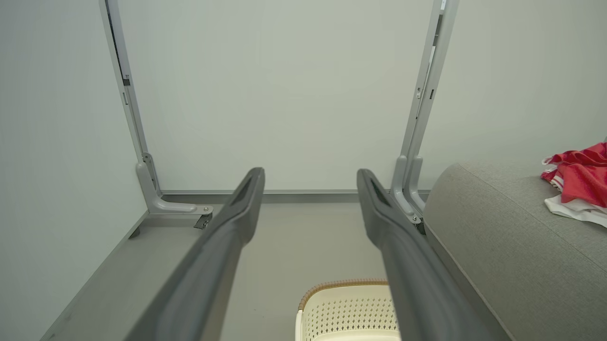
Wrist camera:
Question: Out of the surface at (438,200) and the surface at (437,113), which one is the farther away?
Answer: surface at (437,113)

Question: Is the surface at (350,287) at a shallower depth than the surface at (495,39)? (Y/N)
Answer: Y.

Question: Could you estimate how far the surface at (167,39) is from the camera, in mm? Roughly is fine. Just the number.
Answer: 683

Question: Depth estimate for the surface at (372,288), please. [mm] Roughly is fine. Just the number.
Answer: 495

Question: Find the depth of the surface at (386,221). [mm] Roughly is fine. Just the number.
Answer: 81

